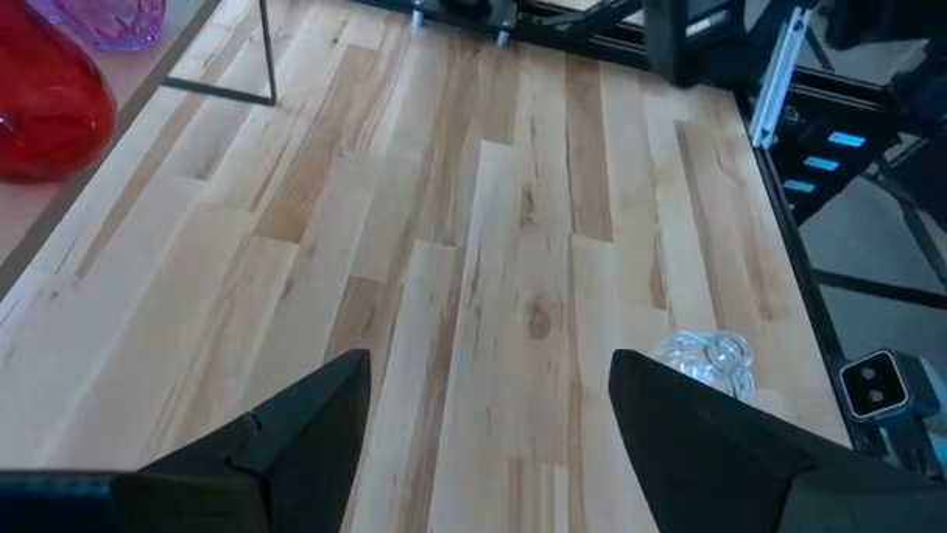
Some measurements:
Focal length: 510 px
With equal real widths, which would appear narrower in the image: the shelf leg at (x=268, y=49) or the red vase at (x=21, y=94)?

the shelf leg

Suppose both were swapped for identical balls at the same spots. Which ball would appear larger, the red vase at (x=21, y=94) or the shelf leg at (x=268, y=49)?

the red vase

